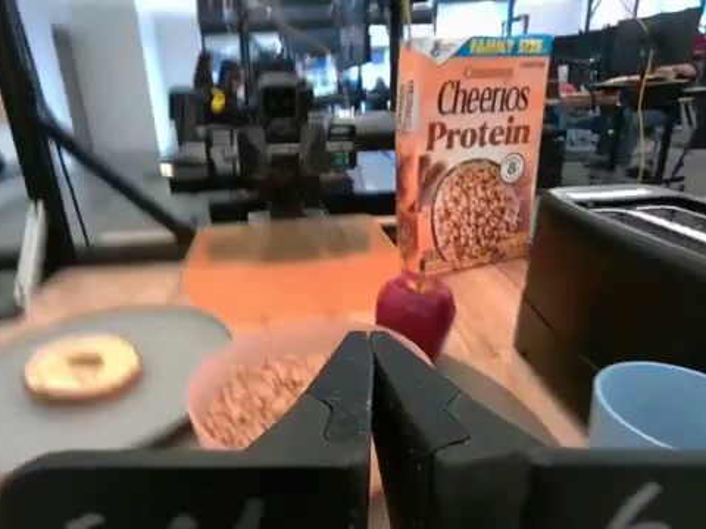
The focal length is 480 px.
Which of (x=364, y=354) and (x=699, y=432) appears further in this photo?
(x=699, y=432)

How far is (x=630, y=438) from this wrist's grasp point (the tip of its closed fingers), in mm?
180

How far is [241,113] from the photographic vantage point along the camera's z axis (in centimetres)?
55.2

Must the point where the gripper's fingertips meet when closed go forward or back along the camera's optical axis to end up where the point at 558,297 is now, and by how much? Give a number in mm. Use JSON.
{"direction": "forward", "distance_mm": 287}

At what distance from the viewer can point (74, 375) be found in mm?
414

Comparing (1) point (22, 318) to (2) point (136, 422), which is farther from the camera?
(1) point (22, 318)

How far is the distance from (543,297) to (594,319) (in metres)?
0.070

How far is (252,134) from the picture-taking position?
528 mm

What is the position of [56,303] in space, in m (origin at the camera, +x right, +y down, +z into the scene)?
(-0.395, 0.052, 0.609)

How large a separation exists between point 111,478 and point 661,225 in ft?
1.335

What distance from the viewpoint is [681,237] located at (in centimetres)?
33.4

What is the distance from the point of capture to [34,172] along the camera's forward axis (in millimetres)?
655

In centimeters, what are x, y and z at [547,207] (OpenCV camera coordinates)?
(16.3, -4.8, 40.7)

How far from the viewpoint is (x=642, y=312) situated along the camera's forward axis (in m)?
0.307

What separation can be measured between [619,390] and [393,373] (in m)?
0.249

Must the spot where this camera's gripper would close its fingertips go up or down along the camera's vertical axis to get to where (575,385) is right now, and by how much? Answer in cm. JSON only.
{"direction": "down", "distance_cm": 7.6}

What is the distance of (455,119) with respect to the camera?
0.600 m

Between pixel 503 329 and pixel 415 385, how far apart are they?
47.0 cm

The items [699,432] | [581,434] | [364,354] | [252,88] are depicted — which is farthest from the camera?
[252,88]

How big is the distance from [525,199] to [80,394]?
59.0cm

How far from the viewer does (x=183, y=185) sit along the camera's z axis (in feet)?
3.786

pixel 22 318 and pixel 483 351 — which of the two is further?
pixel 22 318

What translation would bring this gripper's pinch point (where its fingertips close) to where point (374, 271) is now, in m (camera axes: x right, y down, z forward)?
(0.019, -0.011, 0.444)

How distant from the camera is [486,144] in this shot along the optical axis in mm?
628

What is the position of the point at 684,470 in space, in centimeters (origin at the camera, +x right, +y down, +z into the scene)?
(2.4, 1.5, 3.6)

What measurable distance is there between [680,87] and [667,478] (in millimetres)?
4596

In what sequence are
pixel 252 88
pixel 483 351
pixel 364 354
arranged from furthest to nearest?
1. pixel 252 88
2. pixel 483 351
3. pixel 364 354
